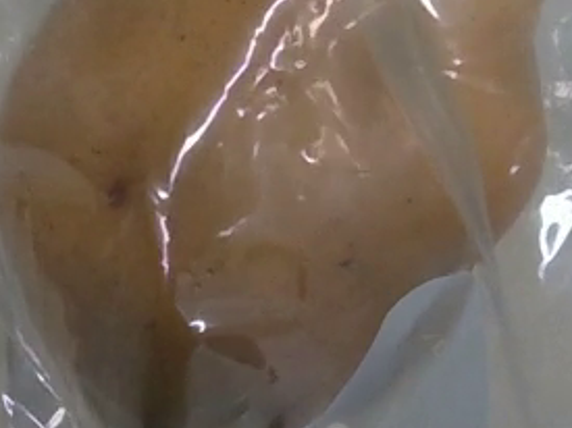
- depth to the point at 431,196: 11.8 centimetres.
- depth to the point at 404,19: 11.5 centimetres.
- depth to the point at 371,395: 13.0 centimetres.
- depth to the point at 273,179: 10.9 centimetres.
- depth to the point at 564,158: 16.2 centimetres.
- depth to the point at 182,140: 10.8 centimetres.
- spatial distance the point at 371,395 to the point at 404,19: 5.3 centimetres.
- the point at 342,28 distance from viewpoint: 11.2 centimetres.
